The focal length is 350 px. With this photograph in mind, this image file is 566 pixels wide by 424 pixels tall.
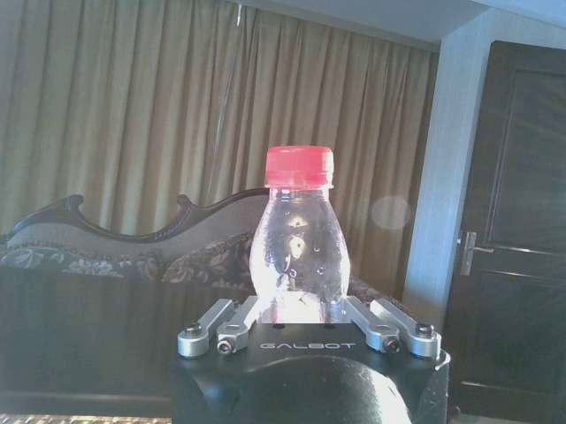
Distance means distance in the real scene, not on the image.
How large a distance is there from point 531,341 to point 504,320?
183 millimetres

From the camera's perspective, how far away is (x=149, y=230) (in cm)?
243.9

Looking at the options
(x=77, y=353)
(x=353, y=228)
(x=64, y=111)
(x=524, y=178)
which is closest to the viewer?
(x=77, y=353)

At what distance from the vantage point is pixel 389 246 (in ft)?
9.112

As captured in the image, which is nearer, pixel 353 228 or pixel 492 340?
pixel 492 340

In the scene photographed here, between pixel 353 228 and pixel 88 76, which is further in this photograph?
pixel 353 228

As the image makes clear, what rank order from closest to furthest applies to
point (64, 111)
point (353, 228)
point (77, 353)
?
point (77, 353) → point (64, 111) → point (353, 228)

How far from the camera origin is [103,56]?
2.289m

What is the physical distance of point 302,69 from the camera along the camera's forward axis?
2574mm

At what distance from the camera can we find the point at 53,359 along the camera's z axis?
0.432 m

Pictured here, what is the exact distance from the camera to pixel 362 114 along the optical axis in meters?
2.678

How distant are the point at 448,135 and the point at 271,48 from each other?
1383 mm

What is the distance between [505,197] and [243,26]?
2.024 meters

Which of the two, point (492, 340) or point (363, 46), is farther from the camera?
point (363, 46)

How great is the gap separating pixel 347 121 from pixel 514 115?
3.688 ft

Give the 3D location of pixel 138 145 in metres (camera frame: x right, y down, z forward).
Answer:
(-0.963, -0.473, 2.361)

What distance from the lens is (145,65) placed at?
2337 mm

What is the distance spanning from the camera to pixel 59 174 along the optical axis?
2.292 metres

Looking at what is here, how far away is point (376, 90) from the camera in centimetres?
267.9

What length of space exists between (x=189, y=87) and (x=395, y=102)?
1.573m

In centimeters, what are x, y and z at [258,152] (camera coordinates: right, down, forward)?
(-15.0, -45.7, 255.3)

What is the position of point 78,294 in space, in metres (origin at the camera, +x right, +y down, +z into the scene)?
(-0.378, 0.152, 0.647)

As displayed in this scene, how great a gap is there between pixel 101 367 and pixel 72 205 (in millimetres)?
1695
